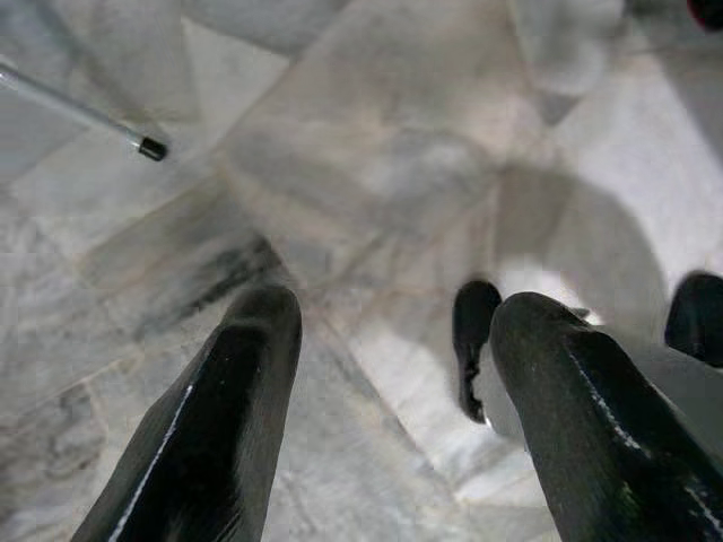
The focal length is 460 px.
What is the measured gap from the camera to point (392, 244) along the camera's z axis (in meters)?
0.658

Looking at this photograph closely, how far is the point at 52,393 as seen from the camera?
71.4 cm

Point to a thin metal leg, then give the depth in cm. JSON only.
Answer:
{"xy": [79, 107], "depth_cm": 60.3}

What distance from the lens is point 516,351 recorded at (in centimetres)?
9.5

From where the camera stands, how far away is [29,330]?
27.98 inches

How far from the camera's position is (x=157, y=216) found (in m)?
0.681

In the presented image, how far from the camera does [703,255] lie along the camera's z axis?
0.630 metres

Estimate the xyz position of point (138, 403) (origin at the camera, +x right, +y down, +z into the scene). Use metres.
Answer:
(-0.353, 0.205, 0.705)

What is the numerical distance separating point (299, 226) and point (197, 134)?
7.86 inches

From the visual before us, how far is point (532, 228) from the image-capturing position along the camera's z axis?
64.4 centimetres

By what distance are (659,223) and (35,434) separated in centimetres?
98.0

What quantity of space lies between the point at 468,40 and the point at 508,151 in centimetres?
16.2

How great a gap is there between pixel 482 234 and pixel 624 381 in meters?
0.600

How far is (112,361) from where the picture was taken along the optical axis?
70.3 centimetres

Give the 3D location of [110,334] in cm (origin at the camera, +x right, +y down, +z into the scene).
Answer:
(-39.4, 9.9, 70.0)
